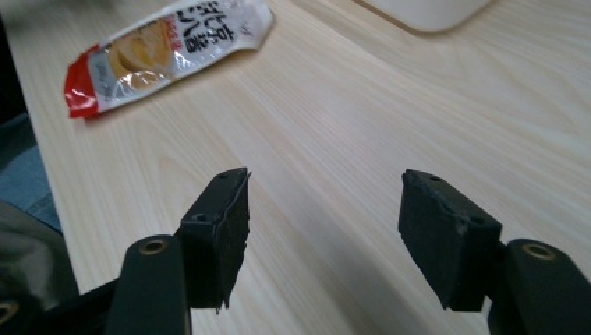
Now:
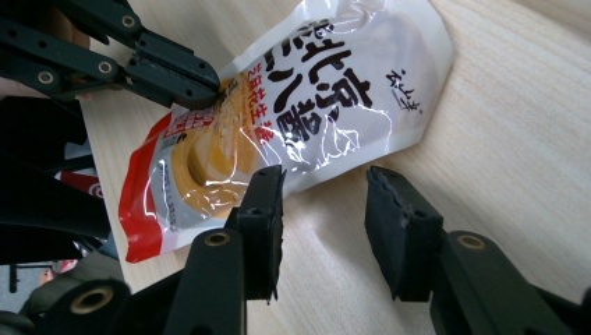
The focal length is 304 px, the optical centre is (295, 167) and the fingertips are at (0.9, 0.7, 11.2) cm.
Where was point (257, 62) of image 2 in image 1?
[170, 14]
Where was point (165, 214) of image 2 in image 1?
[100, 89]
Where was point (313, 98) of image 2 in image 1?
[206, 33]
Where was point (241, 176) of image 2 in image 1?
[160, 67]
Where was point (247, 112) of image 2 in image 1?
[165, 35]
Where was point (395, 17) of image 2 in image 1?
[249, 8]
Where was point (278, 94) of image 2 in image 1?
[185, 28]
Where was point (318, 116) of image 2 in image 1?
[207, 41]
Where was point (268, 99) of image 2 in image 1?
[179, 30]
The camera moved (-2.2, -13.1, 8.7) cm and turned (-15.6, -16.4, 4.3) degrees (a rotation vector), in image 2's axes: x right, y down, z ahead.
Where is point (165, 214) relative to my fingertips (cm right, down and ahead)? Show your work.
Match in image 1: (100, 89)
Lens distortion: small
Without the rotation = (100, 89) rotated by (15.6, 16.4, -4.3) degrees = (186, 21)
Parallax in y = 21 - 214 = -193 px
Pixels from centre = 21 - 167 = -146 px
Depth = (focal length * move down - pixels from centre * move ahead) / parallax = (304 * (-13.1) - (-146) * 8.7) / (-193) = (-3982.4 - (-1270.2)) / (-193) = -2712.2 / (-193) = 14.1 cm
Right of the camera = (x - centre x) * depth / focal length = (165 - 295) * 14.1 / 304 = -6.0 cm
Down from the camera = (y - centre y) * depth / focal length = (214 - 167) * 14.1 / 304 = 2.2 cm
Offset = (right, down, depth) - fingertips = (-6.0, 2.2, 14.1) - (0.9, 0.7, 11.2) = (-6.9, 1.5, 2.9) cm
Between the fingers? no
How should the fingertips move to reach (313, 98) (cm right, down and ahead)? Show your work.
Match in image 1: (206, 33)
Lens distortion: small
Without the rotation = (206, 33) rotated by (15.6, 16.4, -4.3) degrees = (274, -67)
Parallax in y = -67 - 98 = -165 px
Pixels from centre = -67 - 167 = -234 px
Depth = (focal length * move down - pixels from centre * move ahead) / parallax = (304 * (-13.1) - (-234) * 8.7) / (-165) = (-3982.4 - (-2035.8)) / (-165) = -1946.6 / (-165) = 11.8 cm
Right of the camera = (x - centre x) * depth / focal length = (313 - 295) * 11.8 / 304 = 0.7 cm
Down from the camera = (y - centre y) * depth / focal length = (98 - 167) * 11.8 / 304 = -2.7 cm
Offset = (right, down, depth) - fingertips = (0.7, -2.7, 11.8) - (0.9, 0.7, 11.2) = (-0.2, -3.4, 0.6) cm
Between the fingers? no
